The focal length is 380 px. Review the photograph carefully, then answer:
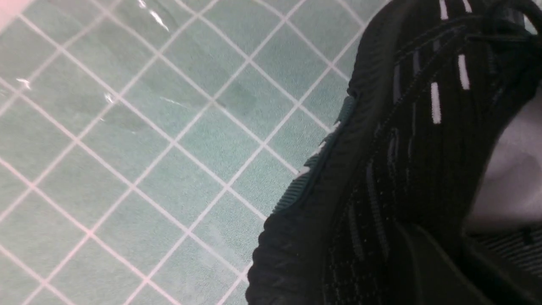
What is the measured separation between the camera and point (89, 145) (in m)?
0.256

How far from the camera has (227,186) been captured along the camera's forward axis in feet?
0.873

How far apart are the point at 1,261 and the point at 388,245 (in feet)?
0.826

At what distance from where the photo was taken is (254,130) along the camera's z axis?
0.894 feet

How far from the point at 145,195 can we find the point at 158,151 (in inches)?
1.21

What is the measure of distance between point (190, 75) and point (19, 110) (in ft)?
0.370

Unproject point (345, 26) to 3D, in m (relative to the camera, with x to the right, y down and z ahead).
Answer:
(0.055, -0.099, 0.289)

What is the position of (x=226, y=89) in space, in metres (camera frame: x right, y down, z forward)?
(-0.033, -0.048, 0.272)

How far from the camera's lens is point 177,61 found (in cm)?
26.8

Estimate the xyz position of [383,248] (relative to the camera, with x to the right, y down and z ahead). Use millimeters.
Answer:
(28, 23, 98)

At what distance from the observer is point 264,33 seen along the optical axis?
0.279 metres

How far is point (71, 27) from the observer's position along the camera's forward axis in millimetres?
259

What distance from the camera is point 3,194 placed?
0.246 m

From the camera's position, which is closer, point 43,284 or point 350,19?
point 43,284

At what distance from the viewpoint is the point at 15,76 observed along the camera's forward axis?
0.827 ft

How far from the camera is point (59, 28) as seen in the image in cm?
25.8

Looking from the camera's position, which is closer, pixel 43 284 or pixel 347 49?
pixel 43 284

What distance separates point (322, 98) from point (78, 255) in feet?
0.649

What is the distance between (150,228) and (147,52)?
120 millimetres

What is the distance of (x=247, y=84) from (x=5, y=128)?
0.161 m
